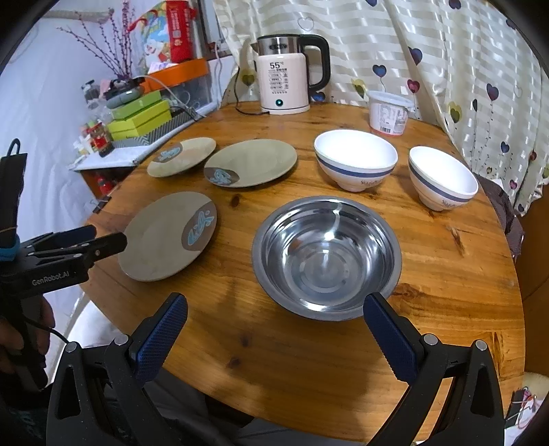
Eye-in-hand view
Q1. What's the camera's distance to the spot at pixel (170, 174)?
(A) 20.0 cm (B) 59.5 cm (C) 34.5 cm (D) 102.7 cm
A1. C

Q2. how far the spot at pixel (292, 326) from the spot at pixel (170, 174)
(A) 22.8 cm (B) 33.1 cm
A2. B

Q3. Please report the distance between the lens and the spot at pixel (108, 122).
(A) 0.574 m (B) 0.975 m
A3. A

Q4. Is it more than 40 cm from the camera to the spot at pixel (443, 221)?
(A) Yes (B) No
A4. B

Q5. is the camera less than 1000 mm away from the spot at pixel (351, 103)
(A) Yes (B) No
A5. A

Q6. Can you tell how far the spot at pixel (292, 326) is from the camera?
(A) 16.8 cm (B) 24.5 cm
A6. A

